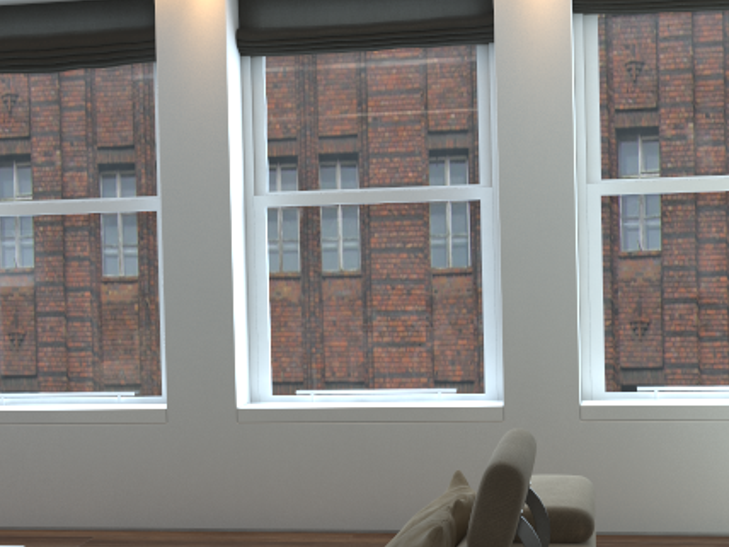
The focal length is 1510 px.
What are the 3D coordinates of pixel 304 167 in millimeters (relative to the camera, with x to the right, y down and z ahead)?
(-342, -594, 8511)

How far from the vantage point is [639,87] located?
324 inches

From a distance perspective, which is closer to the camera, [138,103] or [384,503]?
[384,503]

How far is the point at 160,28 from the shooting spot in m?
8.25

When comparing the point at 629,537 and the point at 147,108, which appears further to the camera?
the point at 147,108

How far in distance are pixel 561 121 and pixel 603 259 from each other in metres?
0.82

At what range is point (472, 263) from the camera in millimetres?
8338

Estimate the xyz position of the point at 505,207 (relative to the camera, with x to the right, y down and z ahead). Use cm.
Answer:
(73, -35, 797)

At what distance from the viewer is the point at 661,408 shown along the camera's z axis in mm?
7869

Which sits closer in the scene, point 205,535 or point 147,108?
point 205,535

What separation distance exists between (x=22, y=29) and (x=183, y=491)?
2814mm

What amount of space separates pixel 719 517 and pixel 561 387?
1.03 metres

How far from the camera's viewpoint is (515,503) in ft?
12.4

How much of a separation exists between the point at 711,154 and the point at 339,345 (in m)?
2.26

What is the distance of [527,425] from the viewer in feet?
26.1

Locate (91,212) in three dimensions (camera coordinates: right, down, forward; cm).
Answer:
(-158, -35, 866)

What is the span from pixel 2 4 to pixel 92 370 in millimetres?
2178

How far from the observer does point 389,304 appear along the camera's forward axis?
8411 millimetres

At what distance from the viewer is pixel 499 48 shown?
7977 millimetres

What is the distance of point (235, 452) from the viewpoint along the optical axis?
26.9 ft

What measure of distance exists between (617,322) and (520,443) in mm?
4164
